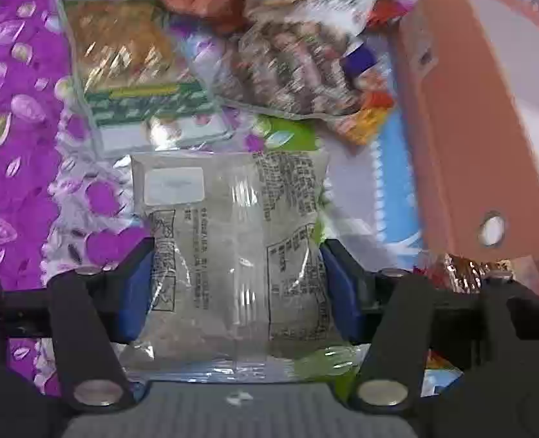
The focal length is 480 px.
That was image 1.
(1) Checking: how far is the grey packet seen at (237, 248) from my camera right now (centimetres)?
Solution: about 14.7 centimetres
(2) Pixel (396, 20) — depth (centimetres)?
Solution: about 46.7 centimetres
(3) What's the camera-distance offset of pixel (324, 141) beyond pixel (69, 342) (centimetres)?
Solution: about 28.9 centimetres
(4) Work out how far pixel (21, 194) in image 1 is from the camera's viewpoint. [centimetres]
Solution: about 24.6 centimetres
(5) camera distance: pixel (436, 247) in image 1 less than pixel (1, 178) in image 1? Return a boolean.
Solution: false
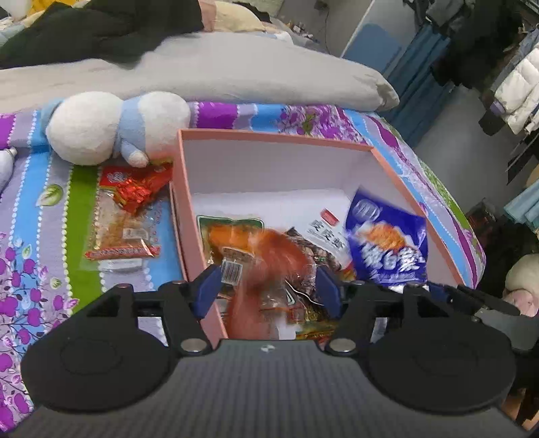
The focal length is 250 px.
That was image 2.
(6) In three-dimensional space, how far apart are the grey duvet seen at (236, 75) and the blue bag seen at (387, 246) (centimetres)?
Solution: about 49.6 centimetres
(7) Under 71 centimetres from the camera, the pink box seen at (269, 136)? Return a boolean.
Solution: true
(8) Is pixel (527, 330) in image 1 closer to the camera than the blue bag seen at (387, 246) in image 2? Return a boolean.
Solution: true
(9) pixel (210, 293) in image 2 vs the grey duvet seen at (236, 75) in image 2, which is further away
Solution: the grey duvet seen at (236, 75) in image 2
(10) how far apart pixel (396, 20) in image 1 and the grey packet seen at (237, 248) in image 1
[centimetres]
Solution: about 41.1 centimetres
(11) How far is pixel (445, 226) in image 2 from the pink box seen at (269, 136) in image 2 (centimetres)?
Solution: about 56.4 centimetres
